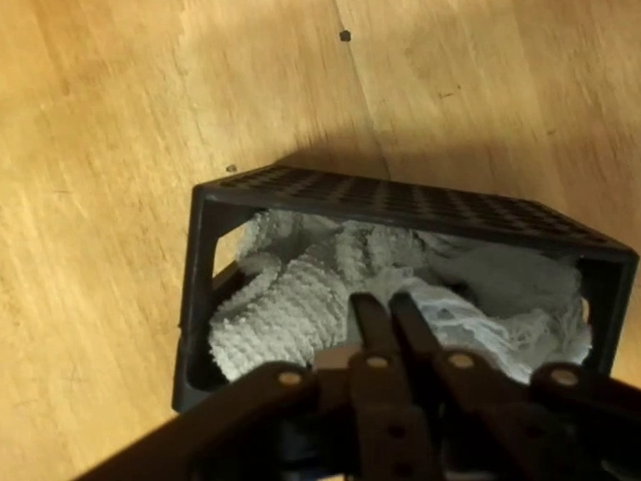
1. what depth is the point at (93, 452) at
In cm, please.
37.2 centimetres
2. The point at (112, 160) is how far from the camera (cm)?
33.8 centimetres
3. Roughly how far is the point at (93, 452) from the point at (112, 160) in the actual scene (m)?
0.179 metres
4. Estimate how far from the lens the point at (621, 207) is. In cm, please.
31.3 centimetres
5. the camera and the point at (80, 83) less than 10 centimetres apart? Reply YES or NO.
NO
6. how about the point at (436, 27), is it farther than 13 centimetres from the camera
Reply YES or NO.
YES
